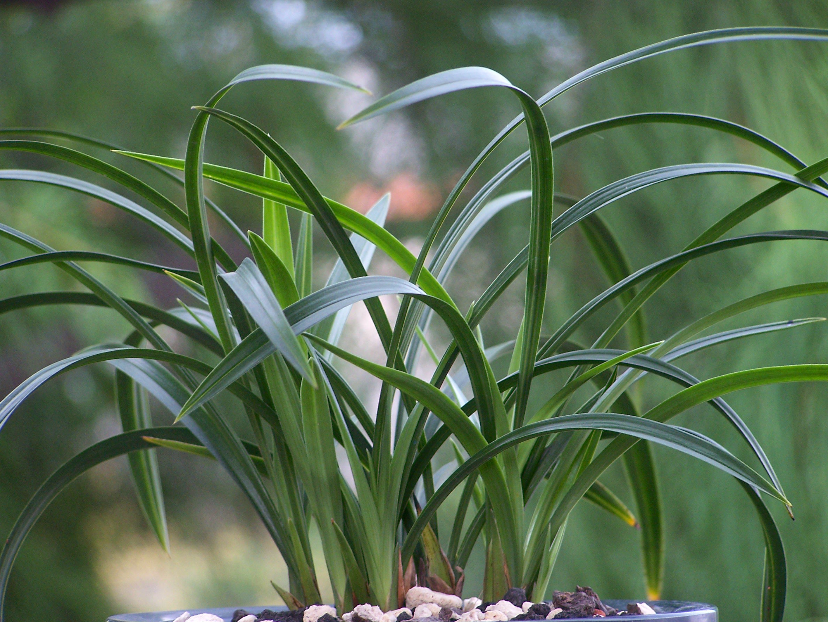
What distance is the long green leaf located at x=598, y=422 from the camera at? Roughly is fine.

About 274 mm

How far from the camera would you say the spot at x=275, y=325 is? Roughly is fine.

About 234 mm

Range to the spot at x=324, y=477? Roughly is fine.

About 301 mm

